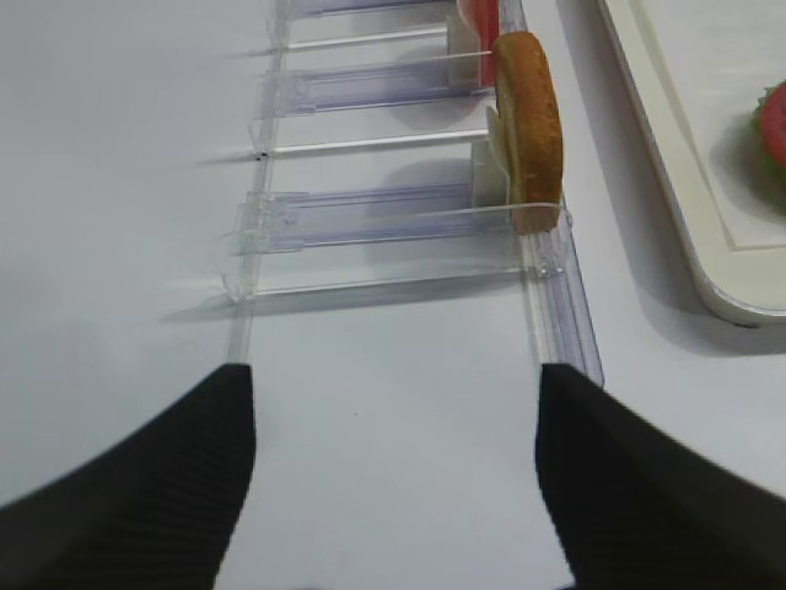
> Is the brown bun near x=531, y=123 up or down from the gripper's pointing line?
up
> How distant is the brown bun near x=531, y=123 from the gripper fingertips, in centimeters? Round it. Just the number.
18
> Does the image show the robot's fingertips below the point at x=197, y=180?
yes
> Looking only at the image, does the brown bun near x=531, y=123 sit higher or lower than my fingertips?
higher
